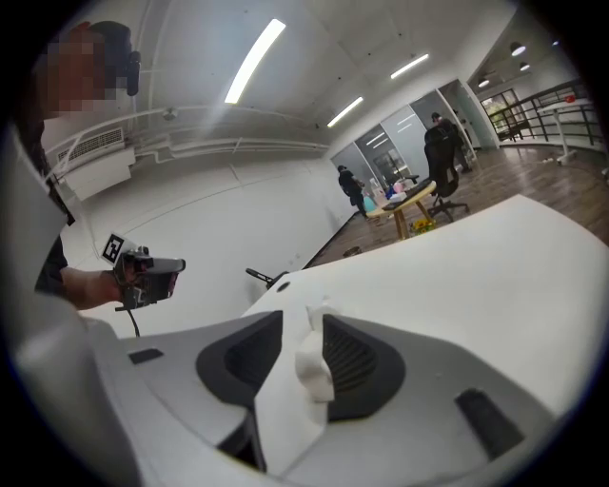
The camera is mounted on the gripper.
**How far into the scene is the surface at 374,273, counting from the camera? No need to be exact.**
The camera is separated from the surface at 374,273 by 33 centimetres.

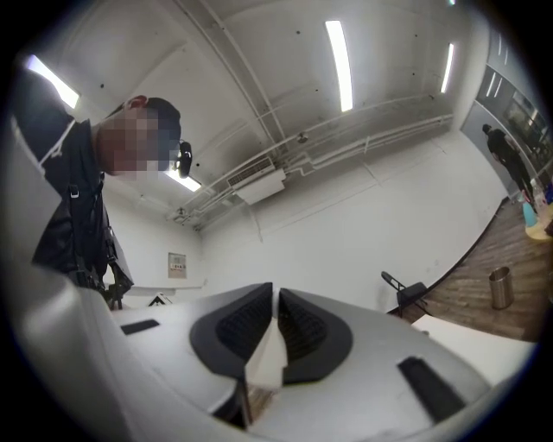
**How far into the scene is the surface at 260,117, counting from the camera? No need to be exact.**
The camera is separated from the surface at 260,117 by 167 centimetres.

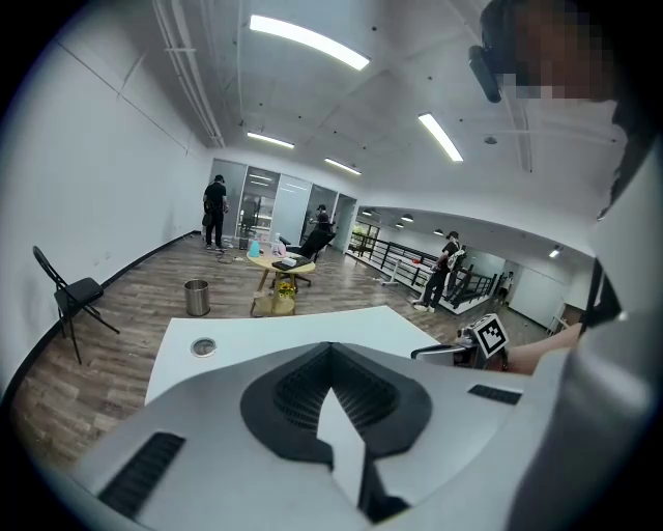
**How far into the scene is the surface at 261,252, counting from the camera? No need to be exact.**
The camera is separated from the surface at 261,252 by 130 centimetres.

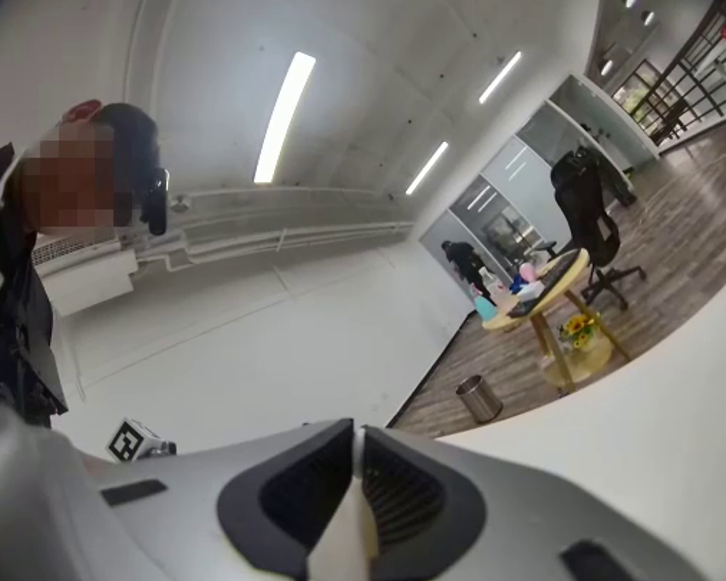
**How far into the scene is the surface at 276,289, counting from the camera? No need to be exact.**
The camera is separated from the surface at 276,289 by 288 centimetres.

